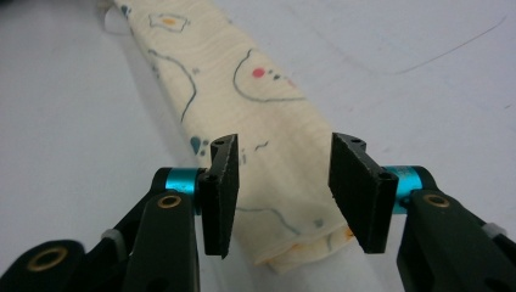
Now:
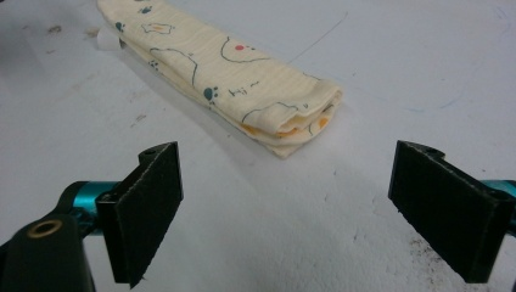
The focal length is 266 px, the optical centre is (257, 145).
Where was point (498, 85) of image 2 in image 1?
out of view
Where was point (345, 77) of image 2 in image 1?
[494, 107]
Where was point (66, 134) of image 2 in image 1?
[131, 91]
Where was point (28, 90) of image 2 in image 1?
[104, 31]
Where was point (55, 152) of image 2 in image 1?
[116, 109]
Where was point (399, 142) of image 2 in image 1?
on the gripper
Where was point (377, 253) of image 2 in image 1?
out of view
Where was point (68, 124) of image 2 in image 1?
[136, 80]
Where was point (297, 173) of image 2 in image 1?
hidden
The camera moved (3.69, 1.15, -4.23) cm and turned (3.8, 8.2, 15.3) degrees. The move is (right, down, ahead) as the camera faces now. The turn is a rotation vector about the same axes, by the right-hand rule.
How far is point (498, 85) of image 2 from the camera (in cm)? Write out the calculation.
Match in image 1: out of view, so can't triangulate
Estimated depth ≈ 20.0 cm
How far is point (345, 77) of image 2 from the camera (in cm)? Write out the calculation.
Match in image 1: (494, 107)
Lens distortion: small
With the camera's turn undone = (494, 107) rotated by (-3.8, -8.2, -15.3) degrees = (417, 78)
Parallax in x = 417 - 345 = 72 px
Pixels from centre = 417 - 257 = 160 px
Depth = (focal length × move right - pixels from centre × move ahead) / parallax = (266 × 3.69 - 160 × (-4.23)) / 72 = (981.54 - (-676.8)) / 72 = 1658.34 / 72 = 23.0 cm
